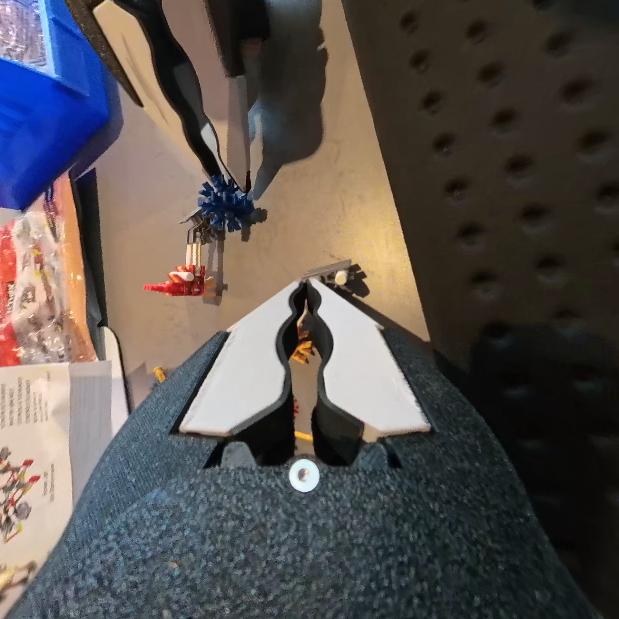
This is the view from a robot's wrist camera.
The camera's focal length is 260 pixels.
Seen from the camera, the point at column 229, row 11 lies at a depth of 120 mm.
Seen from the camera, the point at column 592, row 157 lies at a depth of 100 mm.
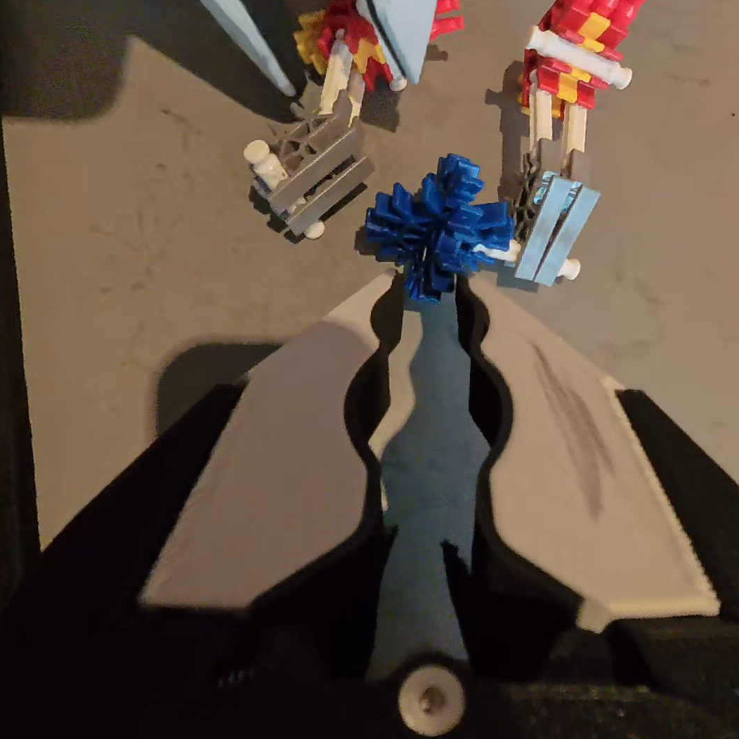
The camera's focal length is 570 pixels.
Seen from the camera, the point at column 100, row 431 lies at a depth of 152 mm.
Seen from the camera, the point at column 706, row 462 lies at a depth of 77 mm.
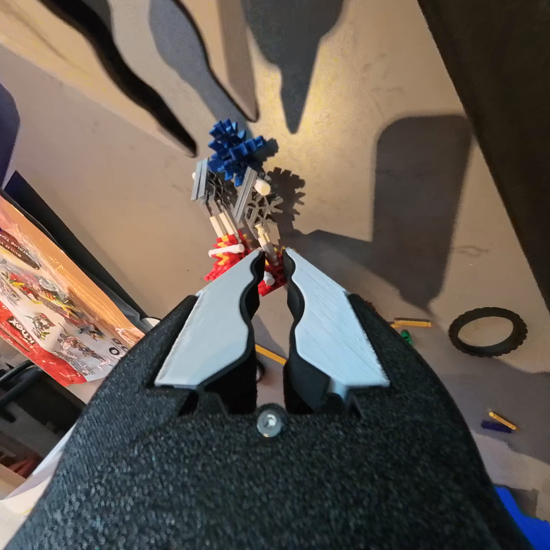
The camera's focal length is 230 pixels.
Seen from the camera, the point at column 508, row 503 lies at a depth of 245 mm.
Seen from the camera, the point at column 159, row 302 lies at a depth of 260 mm.
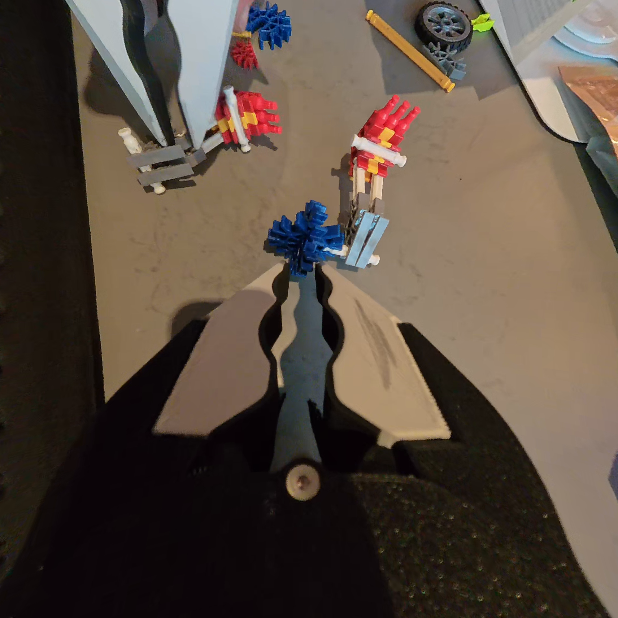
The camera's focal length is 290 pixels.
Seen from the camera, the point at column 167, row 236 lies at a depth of 157 mm.
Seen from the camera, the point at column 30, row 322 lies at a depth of 120 mm.
